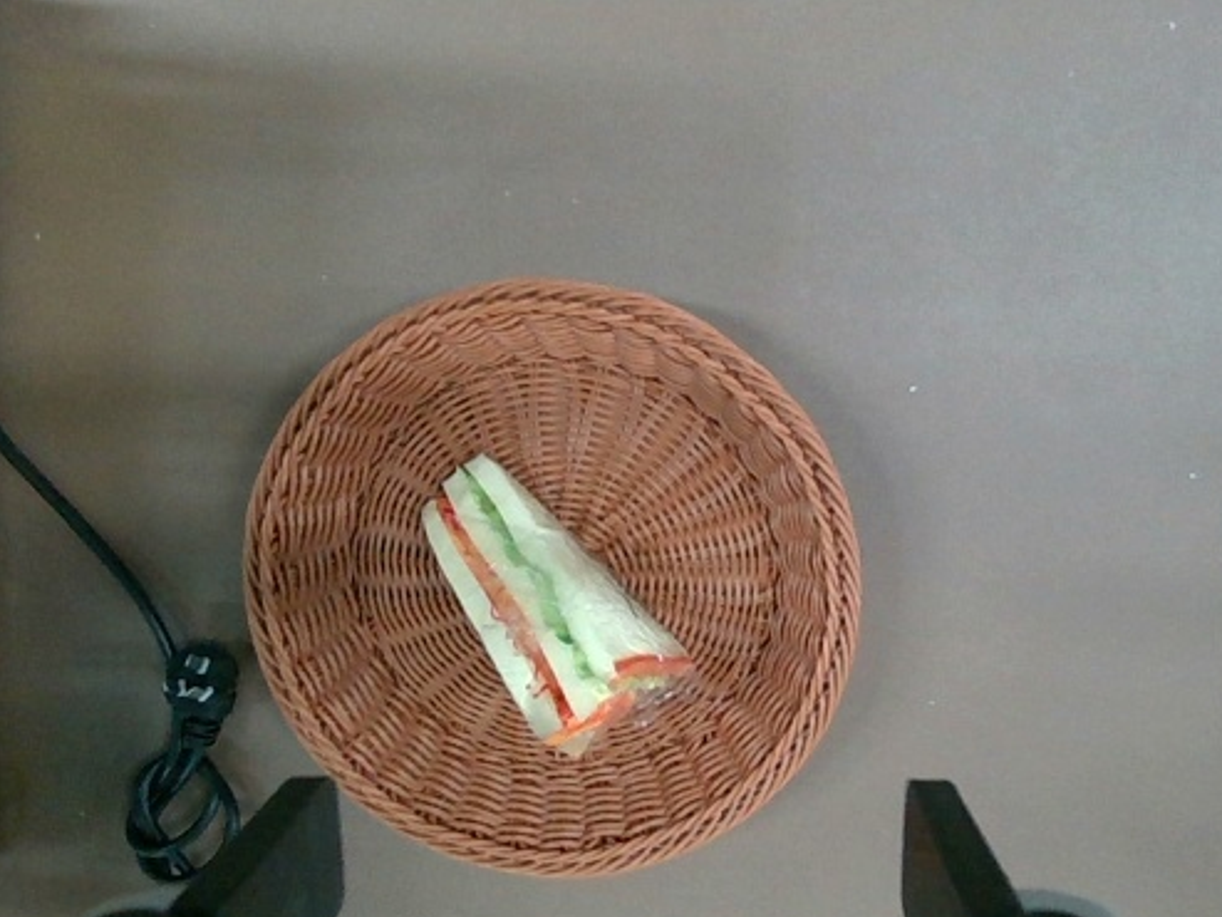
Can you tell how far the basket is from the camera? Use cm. 46.3 cm
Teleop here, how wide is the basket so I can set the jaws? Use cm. 28.9 cm
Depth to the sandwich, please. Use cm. 41.1 cm
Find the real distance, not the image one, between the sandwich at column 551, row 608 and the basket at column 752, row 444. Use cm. 12.5 cm
